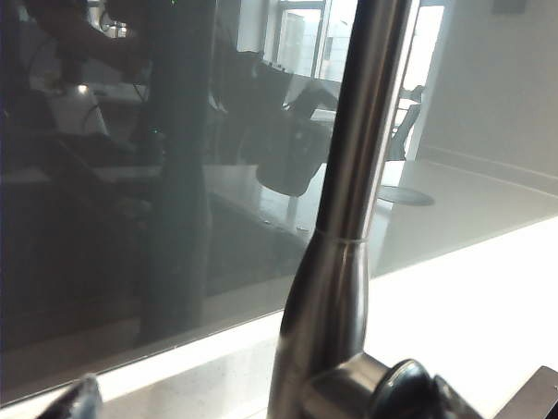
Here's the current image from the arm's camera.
Question: Distance the end effector must still advance to draw level with the faucet located at column 333, row 393?
Answer: 54 millimetres

Question: The faucet located at column 333, row 393: how far above or below the gripper axis, as the wrist camera sees it?
Answer: down: 68 millimetres

Question: how far left or right do the fingers have to go to be in line with the faucet located at column 333, row 393
Answer: right: 21 millimetres

